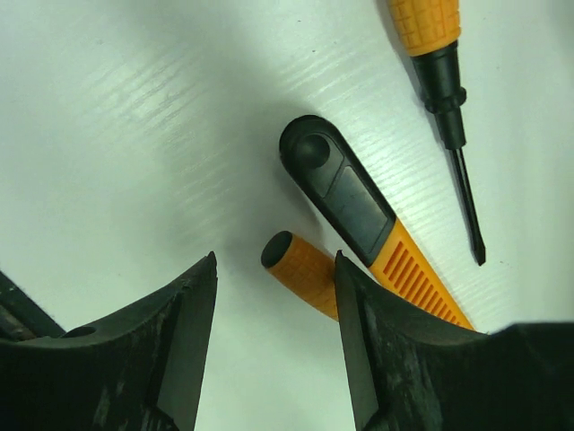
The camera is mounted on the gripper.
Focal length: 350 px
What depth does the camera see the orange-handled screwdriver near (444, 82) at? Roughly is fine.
Approximately 13 cm
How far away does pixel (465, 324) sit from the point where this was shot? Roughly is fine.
Approximately 18 cm
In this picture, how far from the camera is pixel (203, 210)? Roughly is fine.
Approximately 16 cm
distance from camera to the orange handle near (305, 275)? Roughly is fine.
Approximately 15 cm
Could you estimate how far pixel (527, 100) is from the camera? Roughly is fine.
Approximately 15 cm
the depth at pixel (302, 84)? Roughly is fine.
Approximately 14 cm
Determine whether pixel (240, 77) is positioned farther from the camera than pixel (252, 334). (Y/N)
N
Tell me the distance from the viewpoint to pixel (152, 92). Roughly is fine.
Approximately 14 cm
